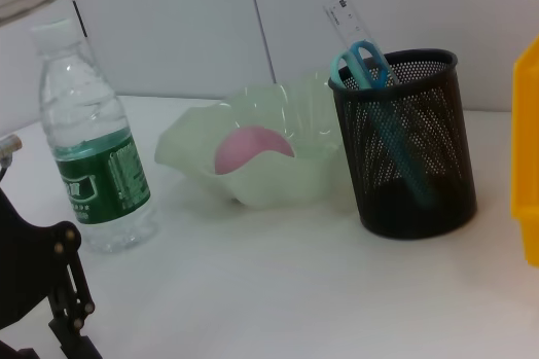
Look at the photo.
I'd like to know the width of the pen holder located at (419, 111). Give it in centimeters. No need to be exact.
8 centimeters.
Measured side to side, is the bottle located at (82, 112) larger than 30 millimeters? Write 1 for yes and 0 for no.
1
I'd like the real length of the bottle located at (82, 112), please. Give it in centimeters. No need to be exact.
18 centimeters.
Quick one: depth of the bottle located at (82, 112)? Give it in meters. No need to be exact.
0.46 meters.
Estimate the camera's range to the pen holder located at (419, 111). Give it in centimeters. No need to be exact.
38 centimeters.
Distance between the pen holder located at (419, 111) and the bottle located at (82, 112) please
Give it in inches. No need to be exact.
9 inches.
